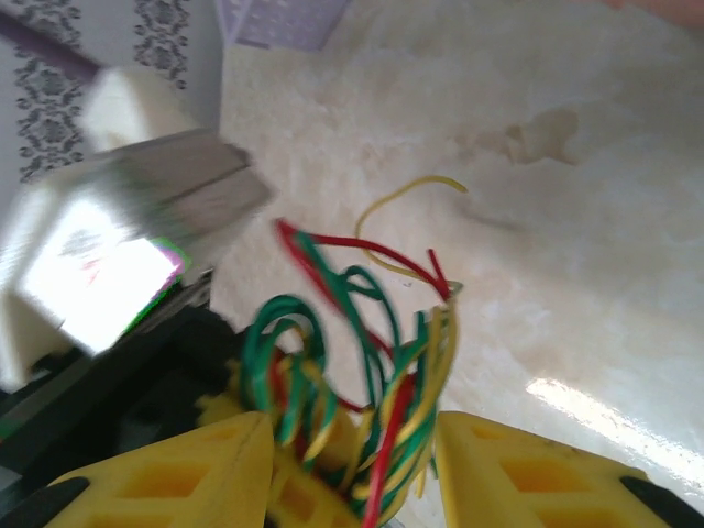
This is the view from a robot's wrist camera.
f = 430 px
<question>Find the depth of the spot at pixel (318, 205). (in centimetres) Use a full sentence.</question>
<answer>The range from the camera to the spot at pixel (318, 205) is 40.0 centimetres.</answer>
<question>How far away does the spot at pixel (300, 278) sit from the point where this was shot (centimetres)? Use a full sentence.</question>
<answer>From the viewpoint of this photo, the spot at pixel (300, 278) is 43.3 centimetres away.</answer>
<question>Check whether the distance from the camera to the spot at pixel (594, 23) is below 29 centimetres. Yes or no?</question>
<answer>Yes.</answer>
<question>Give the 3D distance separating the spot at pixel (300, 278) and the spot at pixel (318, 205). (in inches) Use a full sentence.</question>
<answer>In the real scene, the spot at pixel (300, 278) and the spot at pixel (318, 205) are separated by 3.1 inches, point to point.</answer>
